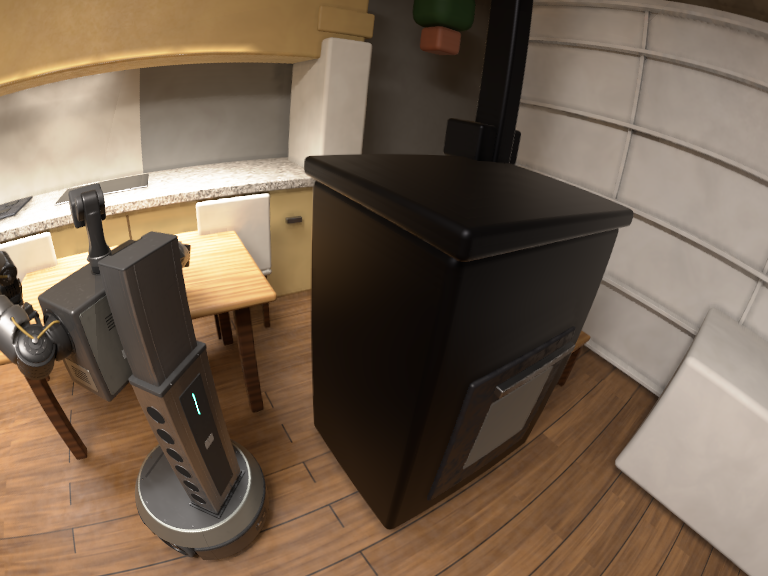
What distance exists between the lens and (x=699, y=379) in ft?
3.86

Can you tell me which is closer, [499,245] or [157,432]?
[499,245]

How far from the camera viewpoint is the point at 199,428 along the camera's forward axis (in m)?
0.91

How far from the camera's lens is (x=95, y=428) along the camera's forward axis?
4.776ft

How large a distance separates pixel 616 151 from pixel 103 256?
9.323ft

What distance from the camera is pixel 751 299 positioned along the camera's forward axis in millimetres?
1453

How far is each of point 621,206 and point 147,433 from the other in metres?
2.38

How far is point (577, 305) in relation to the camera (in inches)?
47.87

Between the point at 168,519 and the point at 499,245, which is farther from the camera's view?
the point at 168,519

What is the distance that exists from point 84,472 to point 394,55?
404.9cm

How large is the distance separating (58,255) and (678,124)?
13.206 feet

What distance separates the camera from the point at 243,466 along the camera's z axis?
49.23 inches

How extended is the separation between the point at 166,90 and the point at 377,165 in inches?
91.64

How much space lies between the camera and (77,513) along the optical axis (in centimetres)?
102.4

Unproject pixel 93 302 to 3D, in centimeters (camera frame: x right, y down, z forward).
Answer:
(-63.1, 3.1, 62.5)

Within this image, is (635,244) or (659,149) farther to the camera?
(635,244)

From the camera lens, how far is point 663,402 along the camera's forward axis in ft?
4.41

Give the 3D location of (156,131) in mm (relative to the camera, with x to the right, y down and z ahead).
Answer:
(-1793, -1233, 2333)

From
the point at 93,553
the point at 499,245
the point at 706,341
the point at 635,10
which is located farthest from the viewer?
the point at 635,10

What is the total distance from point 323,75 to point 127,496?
2.71m

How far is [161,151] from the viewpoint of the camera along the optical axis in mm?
2434

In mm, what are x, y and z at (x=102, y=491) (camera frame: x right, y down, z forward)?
(-1311, 948, 1171)

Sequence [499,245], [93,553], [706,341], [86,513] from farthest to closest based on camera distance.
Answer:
[706,341], [86,513], [93,553], [499,245]
